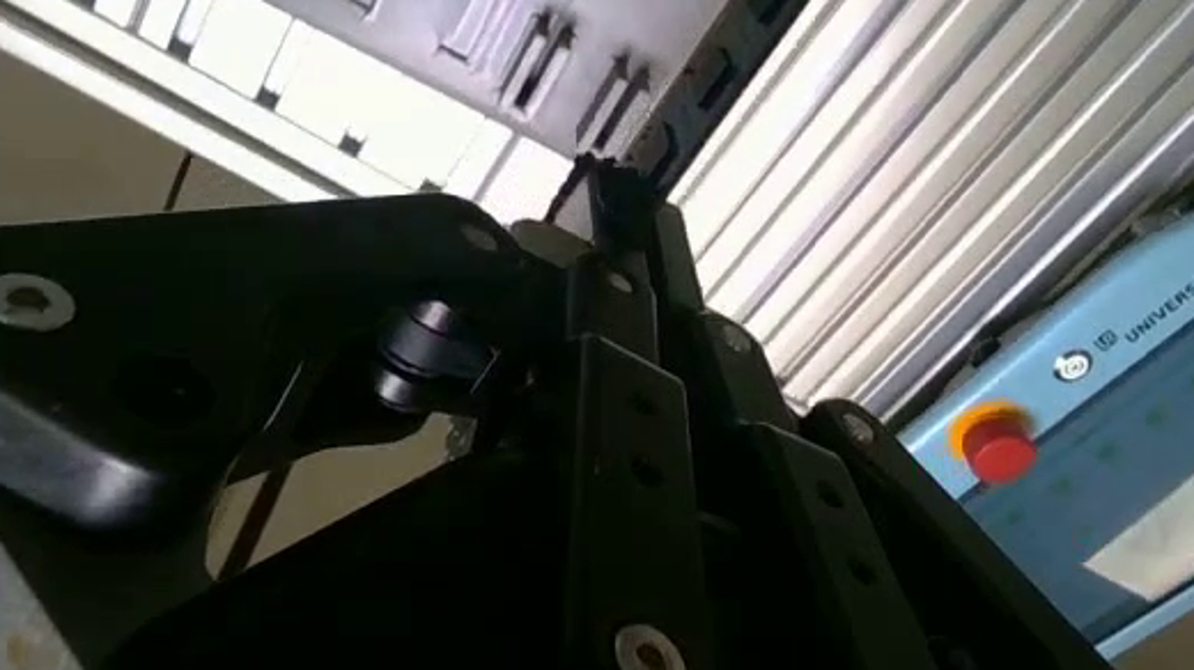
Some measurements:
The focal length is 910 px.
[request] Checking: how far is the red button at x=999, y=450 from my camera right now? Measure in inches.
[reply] It's about 15.9 inches away.
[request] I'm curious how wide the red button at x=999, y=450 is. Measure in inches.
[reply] Approximately 1.1 inches.
